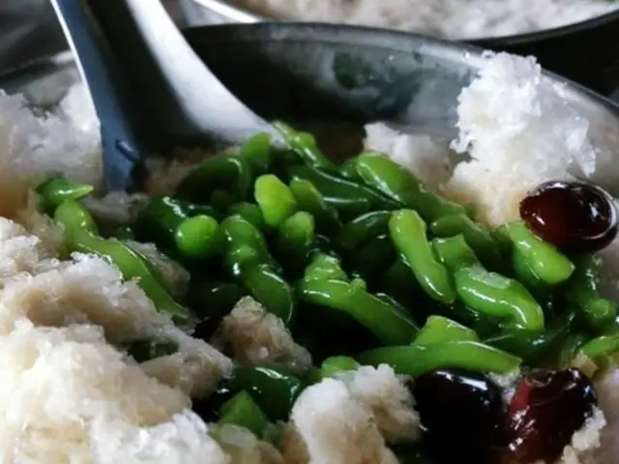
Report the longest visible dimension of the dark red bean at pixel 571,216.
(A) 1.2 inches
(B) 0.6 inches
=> B
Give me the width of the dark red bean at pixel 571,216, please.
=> 0.4 inches
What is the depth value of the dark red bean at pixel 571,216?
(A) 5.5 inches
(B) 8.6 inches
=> B
